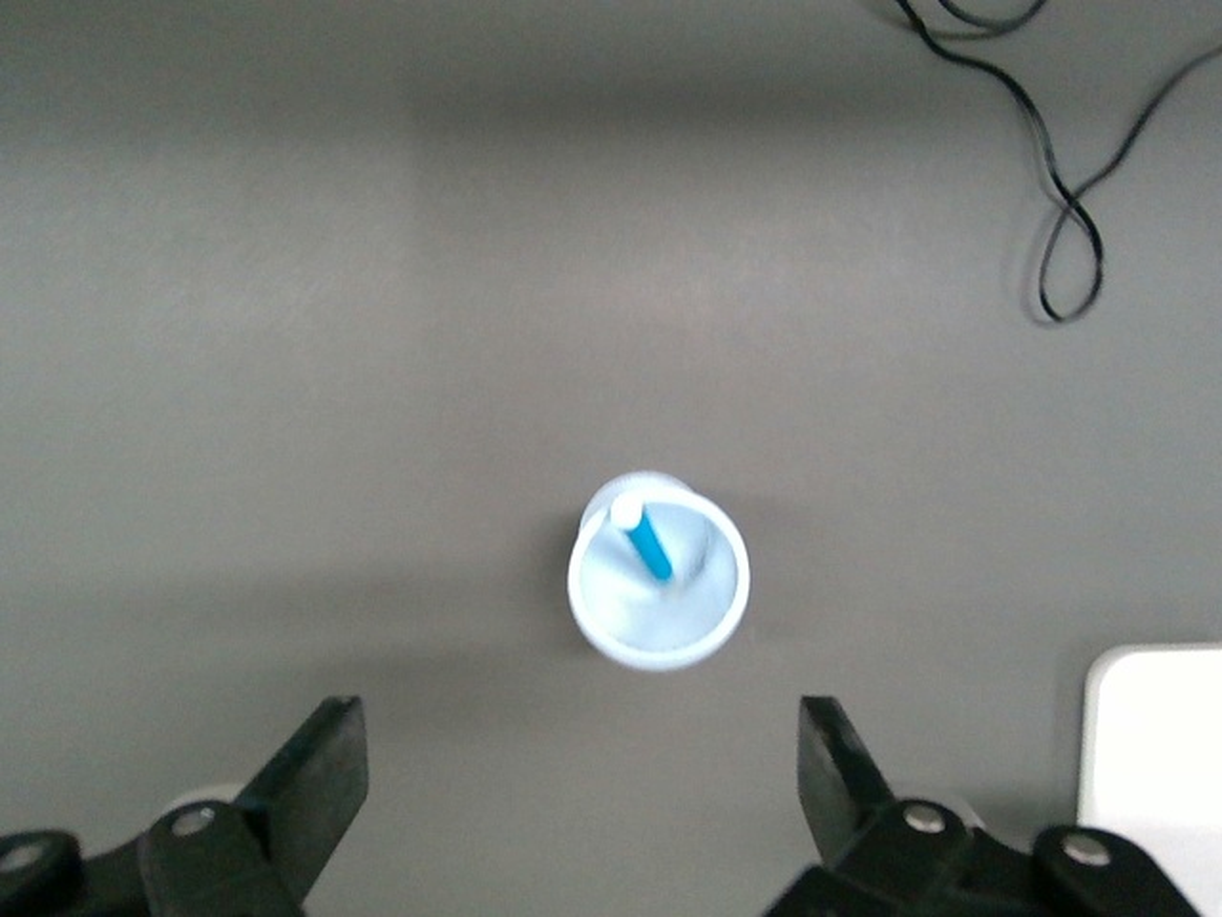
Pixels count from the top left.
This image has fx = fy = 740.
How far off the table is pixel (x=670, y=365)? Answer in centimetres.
0.0 centimeters.

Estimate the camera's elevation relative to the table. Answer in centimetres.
45.6 centimeters.

